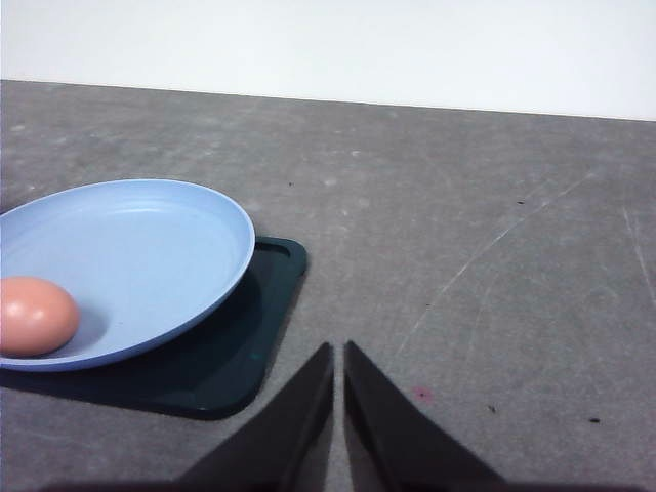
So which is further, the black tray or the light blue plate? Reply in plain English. Probably the light blue plate.
